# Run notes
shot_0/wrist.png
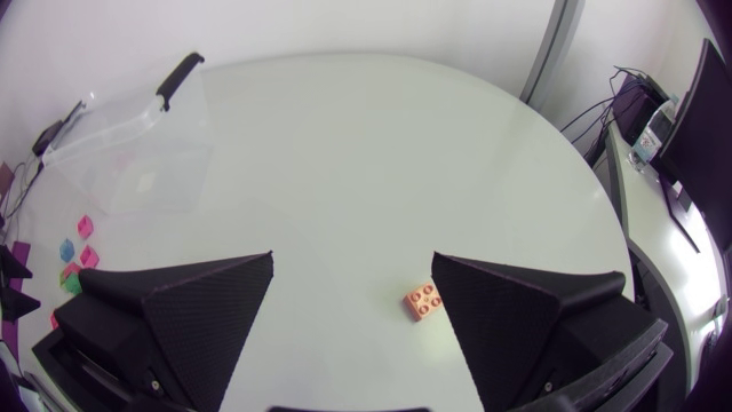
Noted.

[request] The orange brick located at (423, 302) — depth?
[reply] Roughly 0.246 metres.
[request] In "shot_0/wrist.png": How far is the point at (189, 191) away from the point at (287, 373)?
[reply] 0.297 metres or so.
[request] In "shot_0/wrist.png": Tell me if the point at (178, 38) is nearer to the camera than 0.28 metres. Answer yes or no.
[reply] no
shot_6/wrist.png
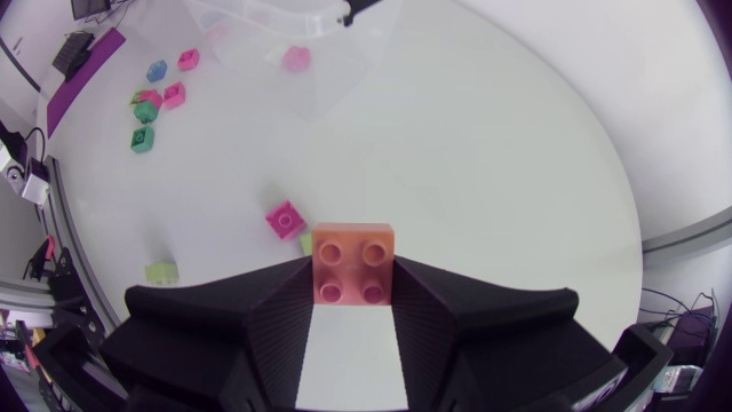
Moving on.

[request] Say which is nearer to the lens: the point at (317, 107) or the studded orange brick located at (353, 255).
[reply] The studded orange brick located at (353, 255) is nearer.
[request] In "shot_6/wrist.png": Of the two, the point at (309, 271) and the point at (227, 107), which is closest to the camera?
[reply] It's the point at (309, 271).
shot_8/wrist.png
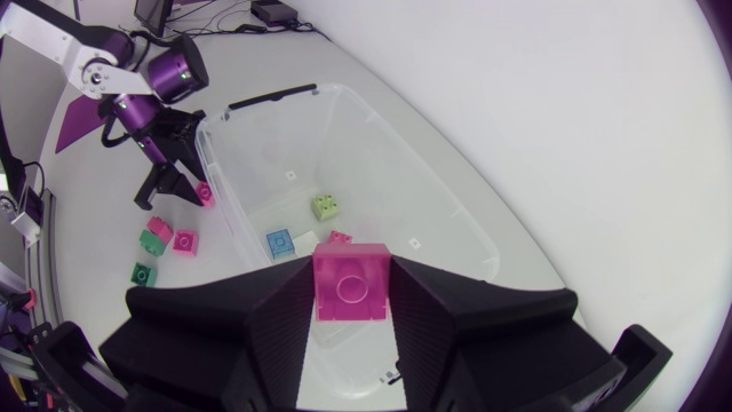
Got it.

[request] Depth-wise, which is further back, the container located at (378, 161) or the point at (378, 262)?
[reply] The container located at (378, 161) sits farther back.
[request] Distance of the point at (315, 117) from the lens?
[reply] Around 0.318 metres.
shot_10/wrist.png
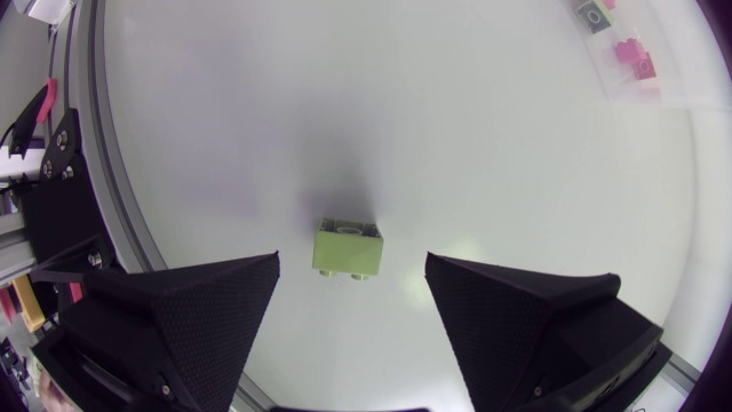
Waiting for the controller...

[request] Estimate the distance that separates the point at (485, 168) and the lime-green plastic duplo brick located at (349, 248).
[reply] Roughly 0.098 metres in a straight line.
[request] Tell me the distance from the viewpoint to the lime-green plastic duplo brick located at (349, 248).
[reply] Roughly 0.117 metres from the viewpoint.
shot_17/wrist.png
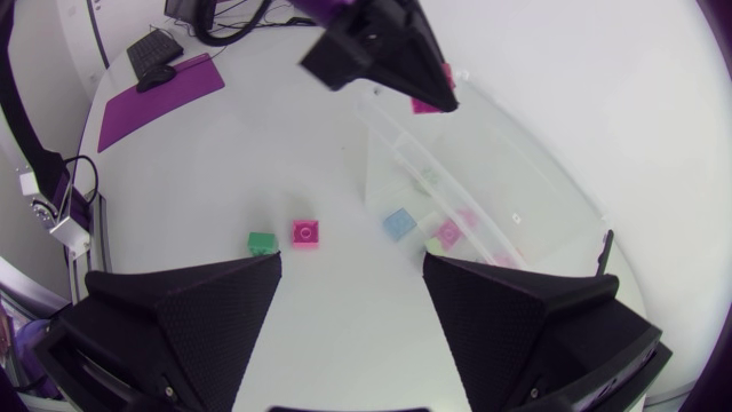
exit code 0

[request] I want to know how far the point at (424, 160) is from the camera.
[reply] About 0.191 metres from the camera.
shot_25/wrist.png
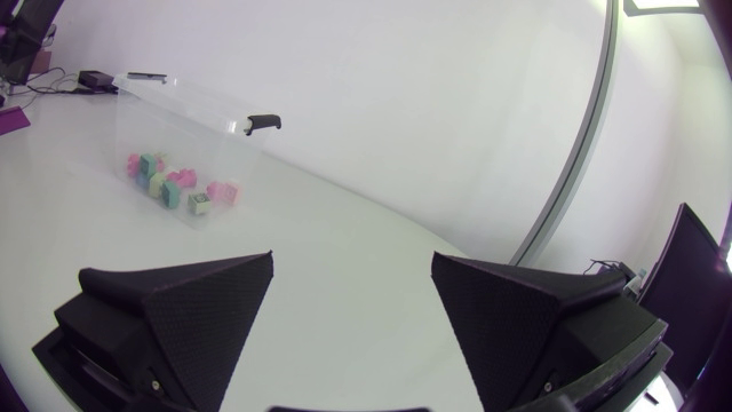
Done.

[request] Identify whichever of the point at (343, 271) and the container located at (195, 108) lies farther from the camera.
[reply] I'd go with the point at (343, 271).
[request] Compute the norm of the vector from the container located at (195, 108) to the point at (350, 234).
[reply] ~0.390 metres
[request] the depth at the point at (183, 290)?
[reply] It's roughly 0.047 metres from the lens.
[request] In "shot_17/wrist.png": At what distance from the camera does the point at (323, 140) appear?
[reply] Looks like 0.432 metres.
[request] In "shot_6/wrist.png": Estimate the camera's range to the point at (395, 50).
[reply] I'd estimate 0.373 metres.
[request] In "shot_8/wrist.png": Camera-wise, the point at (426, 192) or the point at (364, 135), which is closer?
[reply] The point at (426, 192) is closer to the camera.
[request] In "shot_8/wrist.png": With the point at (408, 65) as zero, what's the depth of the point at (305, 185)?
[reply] I'd say -0.179 metres.
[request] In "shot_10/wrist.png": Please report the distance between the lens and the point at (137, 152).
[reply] Roughly 0.138 metres from the viewpoint.
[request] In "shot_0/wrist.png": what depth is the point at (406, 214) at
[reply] Estimated at 0.334 metres.
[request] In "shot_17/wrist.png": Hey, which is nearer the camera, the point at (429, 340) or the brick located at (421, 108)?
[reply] The brick located at (421, 108), I think.
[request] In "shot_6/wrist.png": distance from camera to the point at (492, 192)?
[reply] The depth is 0.306 metres.
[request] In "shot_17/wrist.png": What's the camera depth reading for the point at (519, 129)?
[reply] 0.551 metres or so.
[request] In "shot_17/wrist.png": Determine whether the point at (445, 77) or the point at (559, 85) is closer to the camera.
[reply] The closer one is the point at (445, 77).
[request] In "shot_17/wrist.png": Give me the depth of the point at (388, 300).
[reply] I'd say 0.296 metres.
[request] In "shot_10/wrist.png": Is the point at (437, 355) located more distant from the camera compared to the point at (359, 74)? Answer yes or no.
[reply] yes
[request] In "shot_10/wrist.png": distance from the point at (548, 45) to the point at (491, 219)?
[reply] It comes to 0.151 metres.
